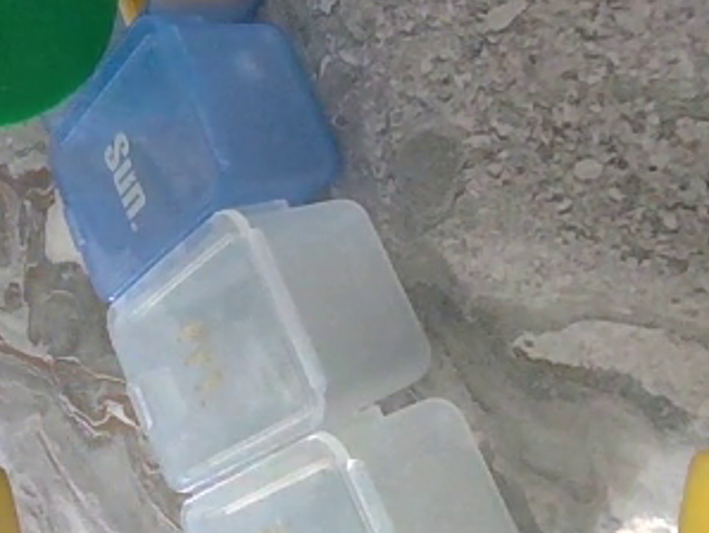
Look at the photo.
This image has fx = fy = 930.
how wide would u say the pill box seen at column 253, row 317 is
0.029 m

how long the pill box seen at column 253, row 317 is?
0.041 m

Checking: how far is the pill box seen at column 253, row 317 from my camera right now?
0.113 m

